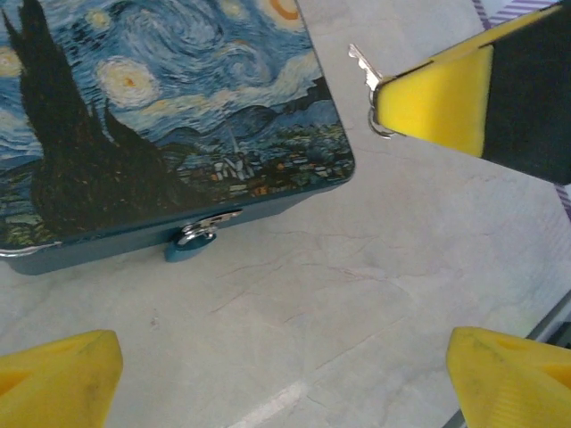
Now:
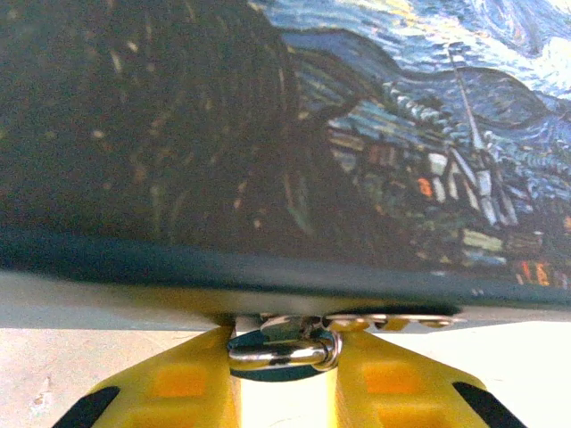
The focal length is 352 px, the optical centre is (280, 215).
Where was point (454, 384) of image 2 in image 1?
on the gripper
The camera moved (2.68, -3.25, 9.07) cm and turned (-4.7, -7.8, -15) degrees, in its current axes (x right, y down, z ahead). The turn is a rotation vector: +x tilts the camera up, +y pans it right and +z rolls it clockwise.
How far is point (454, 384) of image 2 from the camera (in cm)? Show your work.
In image 1: it moves with the camera, so can't triangulate
Depth ≈ 6.2 cm
